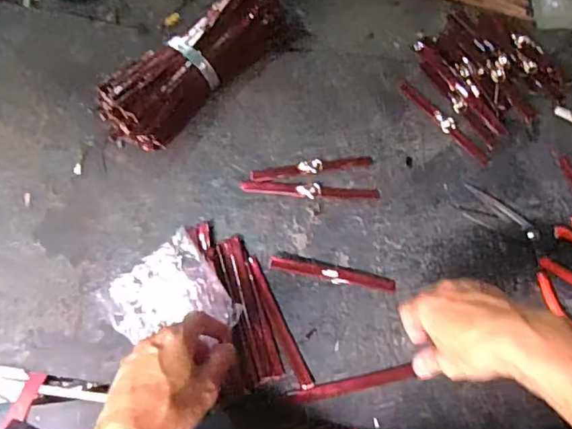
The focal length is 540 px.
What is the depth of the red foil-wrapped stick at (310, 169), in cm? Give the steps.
Edge pixels: (248, 176), (372, 158)
Actual span ≈ 14.7 cm
Span in the image = √((372 - 248)² + (176 - 158)²) = 125 px
Distance = focal length · actual span / span in the image = 540 · 14.7 / 125 = 63.5 cm
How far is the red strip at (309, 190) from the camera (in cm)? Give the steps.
Edge pixels: (241, 189), (379, 192)
Actual span ≈ 15.8 cm
Span in the image = √((379 - 241)² + (192 - 189)²) = 138 px
Distance = focal length · actual span / span in the image = 540 · 15.8 / 138 = 61.8 cm
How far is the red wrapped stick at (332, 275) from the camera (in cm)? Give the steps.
Edge pixels: (270, 259), (396, 288)
Actual span ≈ 14.1 cm
Span in the image = √((396 - 270)² + (288 - 259)²) = 129 px
Distance = focal length · actual span / span in the image = 540 · 14.1 / 129 = 59.0 cm
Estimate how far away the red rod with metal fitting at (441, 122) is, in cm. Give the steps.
Edge pixels: (399, 85), (489, 160)
Actual span ≈ 14.0 cm
Span in the image = √((489 - 399)² + (160 - 85)²) = 117 px
Distance = focal length · actual span / span in the image = 540 · 14.0 / 117 = 64.6 cm
